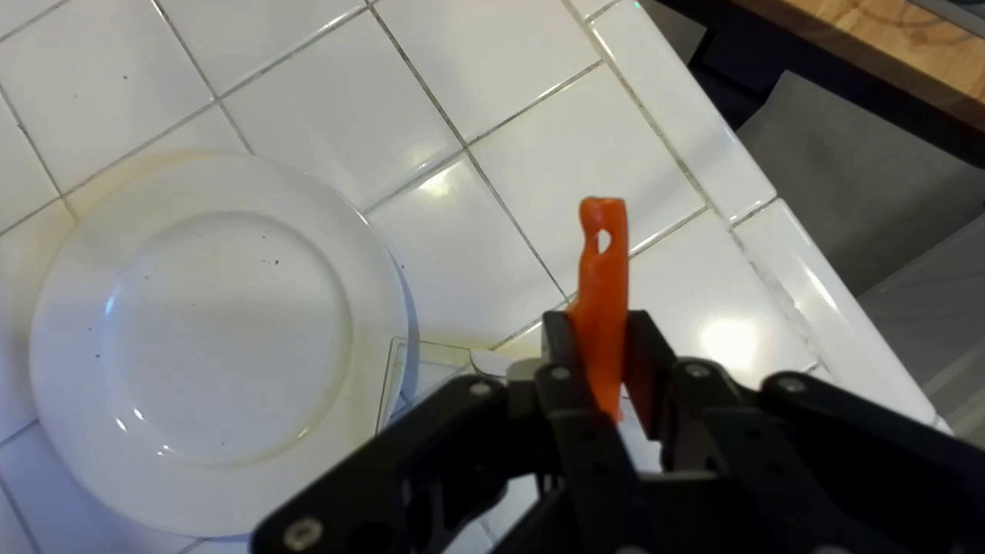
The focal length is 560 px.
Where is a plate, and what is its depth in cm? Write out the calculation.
Pixel: (220, 312)
Edges: (59, 455), (364, 220)
Apparent span = sqrt((364 - 59)^2 + (455 - 220)^2) = 385 px
Real span: about 21.1 cm
Depth = focal length * real span / apparent span = 560 * 21.1 / 385 = 30.7 cm
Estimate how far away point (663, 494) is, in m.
0.092
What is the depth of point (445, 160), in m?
0.345
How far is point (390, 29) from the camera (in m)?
0.355
